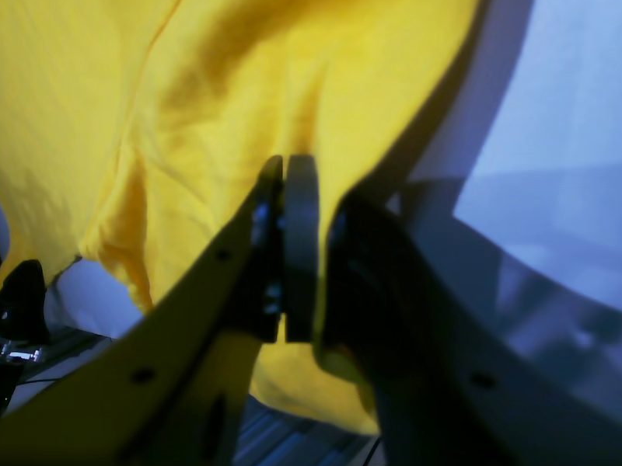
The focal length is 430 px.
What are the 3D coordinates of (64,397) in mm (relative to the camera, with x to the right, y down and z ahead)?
(-32, 21, 55)

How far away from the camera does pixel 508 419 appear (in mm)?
52

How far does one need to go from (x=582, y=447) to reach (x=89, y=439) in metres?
0.056

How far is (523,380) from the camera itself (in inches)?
2.28

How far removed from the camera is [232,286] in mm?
75

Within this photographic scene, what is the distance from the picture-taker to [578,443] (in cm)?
4.9

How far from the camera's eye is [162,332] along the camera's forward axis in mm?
66

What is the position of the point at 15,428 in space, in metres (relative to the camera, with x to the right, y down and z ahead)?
(-0.034, 0.023, 0.050)

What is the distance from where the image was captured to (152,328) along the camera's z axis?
0.066 meters

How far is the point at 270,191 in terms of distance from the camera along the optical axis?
9.8 cm

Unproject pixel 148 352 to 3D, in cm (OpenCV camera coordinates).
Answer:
(-2.4, 1.7, 6.2)

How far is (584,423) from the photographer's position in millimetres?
52

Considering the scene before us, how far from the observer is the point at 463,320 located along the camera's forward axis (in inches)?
2.71
